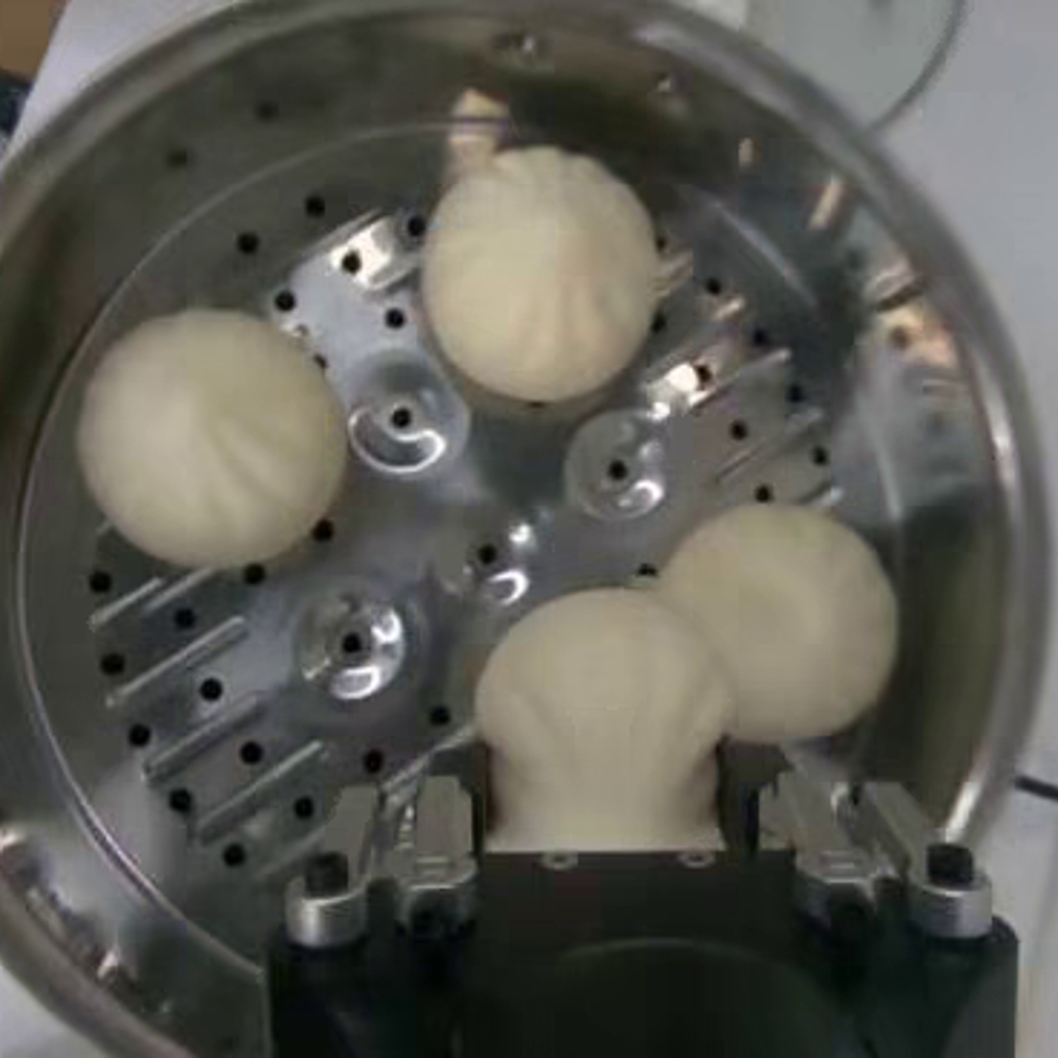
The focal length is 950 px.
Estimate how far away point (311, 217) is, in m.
0.305
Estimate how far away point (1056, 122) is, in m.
0.509
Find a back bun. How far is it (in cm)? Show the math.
Pixel: (792, 616)
Endpoints: (732, 509), (847, 728)
Size in pixels = √((847 - 732)² + (728 - 509)²) = 247 px
Physical size ≈ 7.2 cm
Depth = focal length · physical size / size in pixels = 950 · 7.2 / 247 = 27.7 cm
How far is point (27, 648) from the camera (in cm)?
27.6
